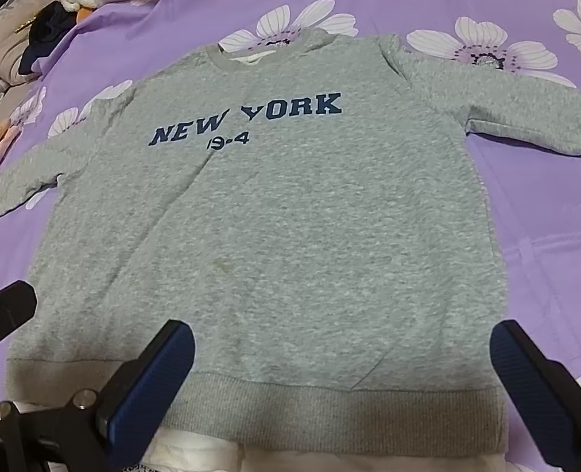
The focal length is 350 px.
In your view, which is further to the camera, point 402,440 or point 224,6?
point 224,6

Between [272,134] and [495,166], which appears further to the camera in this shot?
[272,134]

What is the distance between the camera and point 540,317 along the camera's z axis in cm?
18.3

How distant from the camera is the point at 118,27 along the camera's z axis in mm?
571

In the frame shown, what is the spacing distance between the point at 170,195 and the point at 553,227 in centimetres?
32.4

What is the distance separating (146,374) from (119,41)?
718mm

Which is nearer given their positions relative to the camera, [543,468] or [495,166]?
[543,468]

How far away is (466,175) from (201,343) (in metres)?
0.230

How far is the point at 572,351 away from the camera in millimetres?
164

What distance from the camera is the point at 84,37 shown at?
563mm

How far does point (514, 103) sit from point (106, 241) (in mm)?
429

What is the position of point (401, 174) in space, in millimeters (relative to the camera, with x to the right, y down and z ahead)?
(88, -49, 268)

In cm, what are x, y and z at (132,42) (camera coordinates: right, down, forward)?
(-32.6, -36.7, 56.6)

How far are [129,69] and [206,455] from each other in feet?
1.931

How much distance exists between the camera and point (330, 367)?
0.653 ft

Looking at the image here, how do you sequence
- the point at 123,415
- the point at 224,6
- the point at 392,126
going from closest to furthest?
the point at 123,415
the point at 392,126
the point at 224,6

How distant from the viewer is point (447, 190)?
0.246 m

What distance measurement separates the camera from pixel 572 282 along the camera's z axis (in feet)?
0.616

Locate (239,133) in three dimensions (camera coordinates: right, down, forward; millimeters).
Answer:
(-52, -101, 338)

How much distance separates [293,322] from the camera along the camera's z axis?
0.727ft

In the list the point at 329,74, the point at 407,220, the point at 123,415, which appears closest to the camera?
the point at 123,415

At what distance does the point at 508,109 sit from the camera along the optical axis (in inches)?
11.50
